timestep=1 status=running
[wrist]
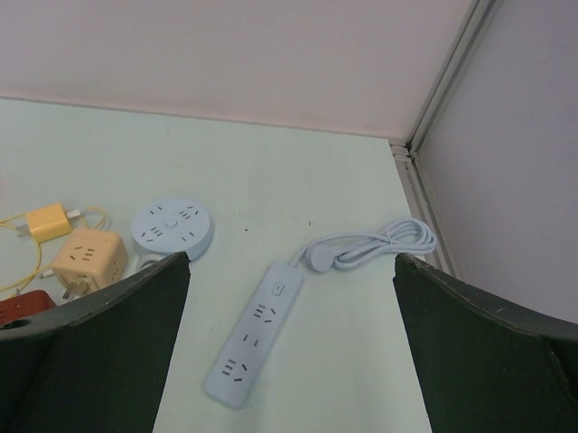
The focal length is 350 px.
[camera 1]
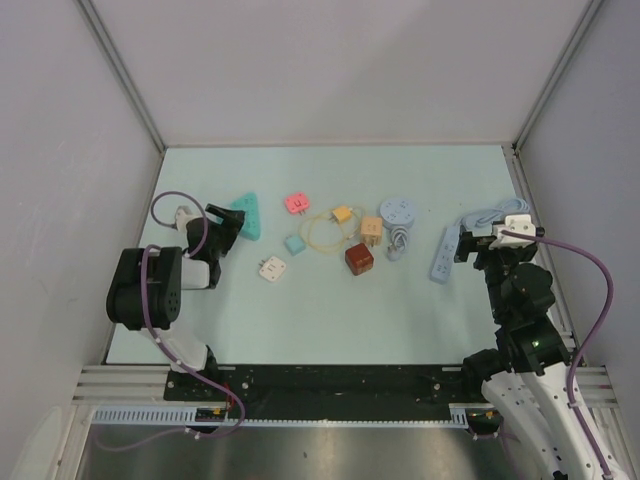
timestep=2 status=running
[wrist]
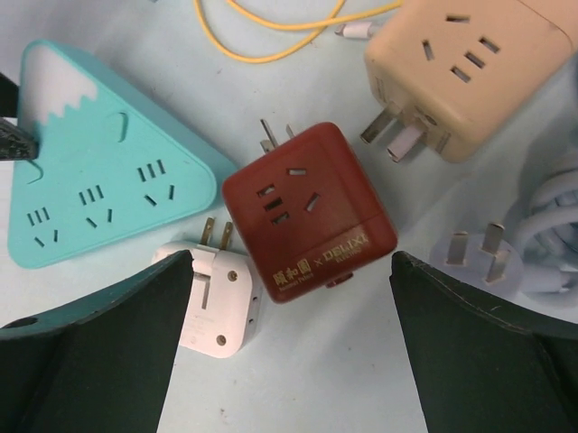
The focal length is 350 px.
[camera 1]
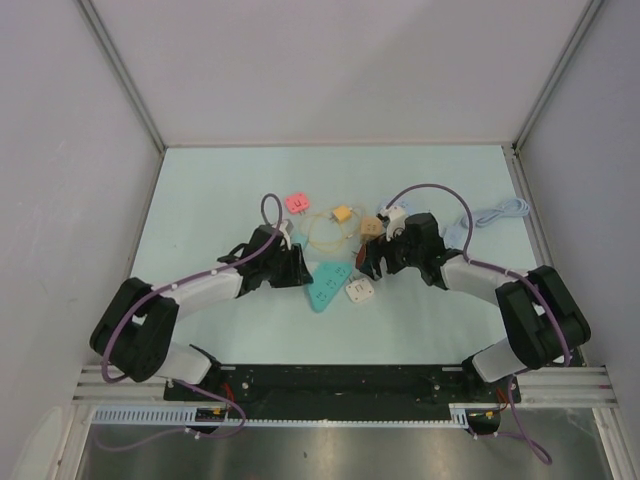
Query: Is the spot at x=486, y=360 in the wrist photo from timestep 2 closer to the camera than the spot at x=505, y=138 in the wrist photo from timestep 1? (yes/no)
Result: Yes.
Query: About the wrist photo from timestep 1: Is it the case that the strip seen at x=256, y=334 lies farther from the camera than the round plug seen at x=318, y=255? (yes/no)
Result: No.
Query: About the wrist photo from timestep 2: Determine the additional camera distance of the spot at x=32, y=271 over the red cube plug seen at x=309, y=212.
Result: Approx. 11.7 centimetres.
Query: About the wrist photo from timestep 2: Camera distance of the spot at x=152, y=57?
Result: Approx. 22.5 centimetres.
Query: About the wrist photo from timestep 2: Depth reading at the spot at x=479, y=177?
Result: Approx. 16.8 centimetres.
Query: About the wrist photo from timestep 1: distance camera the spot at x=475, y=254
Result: Approx. 52.3 centimetres.
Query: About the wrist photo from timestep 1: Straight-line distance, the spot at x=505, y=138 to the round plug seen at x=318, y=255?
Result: Approx. 30.6 centimetres.
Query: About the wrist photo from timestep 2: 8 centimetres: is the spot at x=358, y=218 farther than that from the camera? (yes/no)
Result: Yes.
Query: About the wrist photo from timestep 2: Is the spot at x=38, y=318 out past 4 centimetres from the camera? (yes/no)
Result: Yes.
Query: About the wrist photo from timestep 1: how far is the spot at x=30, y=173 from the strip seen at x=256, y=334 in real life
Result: Approx. 42.2 centimetres.
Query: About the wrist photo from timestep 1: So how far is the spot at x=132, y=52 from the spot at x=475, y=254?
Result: Approx. 64.0 centimetres.
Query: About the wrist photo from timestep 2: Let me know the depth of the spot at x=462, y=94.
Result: Approx. 12.0 centimetres.
